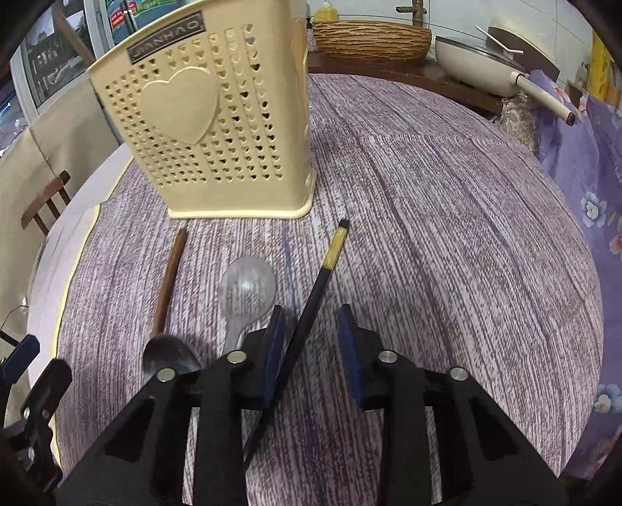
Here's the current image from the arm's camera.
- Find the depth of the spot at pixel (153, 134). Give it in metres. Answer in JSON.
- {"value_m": 0.116}
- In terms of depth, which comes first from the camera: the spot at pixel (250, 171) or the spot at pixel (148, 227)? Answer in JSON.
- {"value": "spot at pixel (250, 171)"}
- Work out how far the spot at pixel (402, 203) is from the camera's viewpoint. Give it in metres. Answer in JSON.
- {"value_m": 0.174}
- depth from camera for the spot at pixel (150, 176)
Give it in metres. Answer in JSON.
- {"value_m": 0.150}
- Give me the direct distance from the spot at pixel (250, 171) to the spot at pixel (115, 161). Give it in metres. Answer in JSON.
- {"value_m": 0.366}
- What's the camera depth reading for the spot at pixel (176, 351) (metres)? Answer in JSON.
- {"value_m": 0.100}
